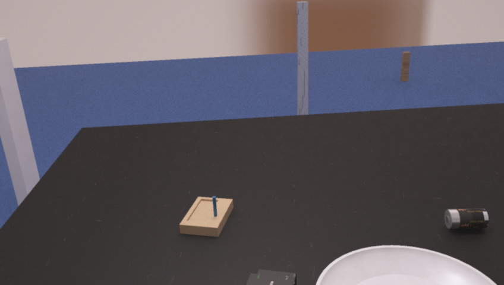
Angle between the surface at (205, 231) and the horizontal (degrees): 90
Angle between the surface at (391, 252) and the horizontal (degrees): 46
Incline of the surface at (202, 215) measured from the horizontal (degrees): 0
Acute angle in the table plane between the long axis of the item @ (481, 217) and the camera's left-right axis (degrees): 0
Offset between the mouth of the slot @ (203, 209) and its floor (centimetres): 0.4
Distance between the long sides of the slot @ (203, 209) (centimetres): 3.5
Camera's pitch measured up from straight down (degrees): 68
